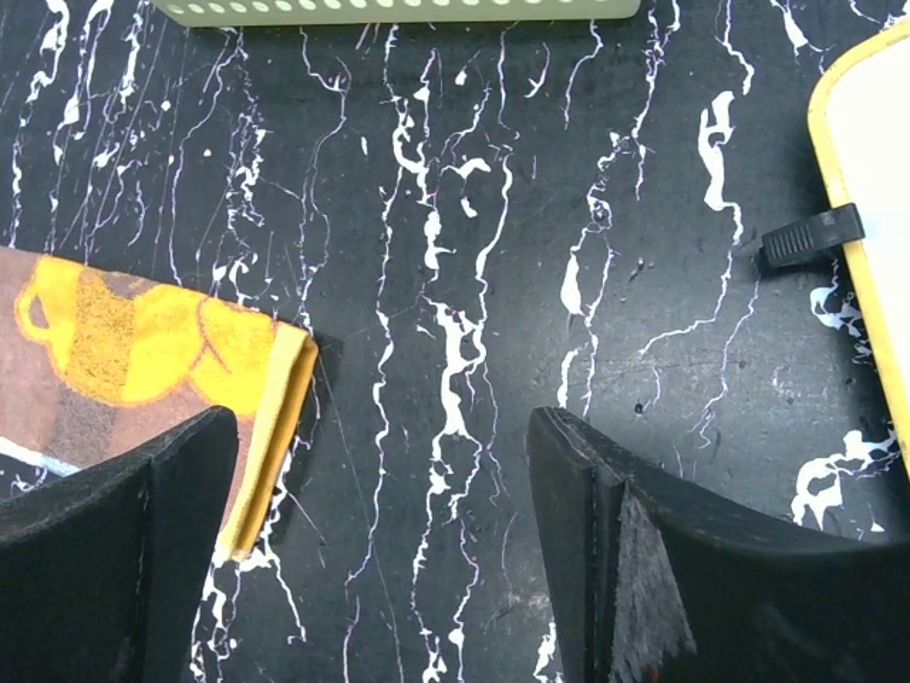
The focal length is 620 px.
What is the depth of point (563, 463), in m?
0.117
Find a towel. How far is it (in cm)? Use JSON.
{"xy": [51, 356], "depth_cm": 37.6}
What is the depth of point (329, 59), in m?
0.337
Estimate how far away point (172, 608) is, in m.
0.107
